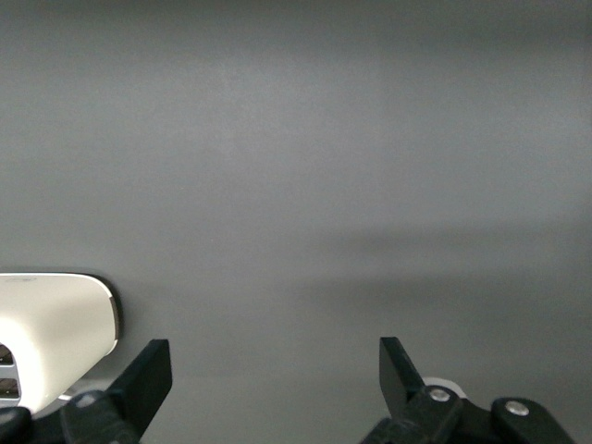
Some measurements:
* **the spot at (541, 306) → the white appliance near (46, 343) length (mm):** 633
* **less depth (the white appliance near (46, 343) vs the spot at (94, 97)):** white appliance near (46, 343)
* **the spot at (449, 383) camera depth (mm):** 522
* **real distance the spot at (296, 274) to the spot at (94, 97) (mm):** 363
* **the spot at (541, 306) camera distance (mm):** 501
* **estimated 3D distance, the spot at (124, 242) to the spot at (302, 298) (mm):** 267
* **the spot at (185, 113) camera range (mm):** 474
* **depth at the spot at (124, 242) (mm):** 512
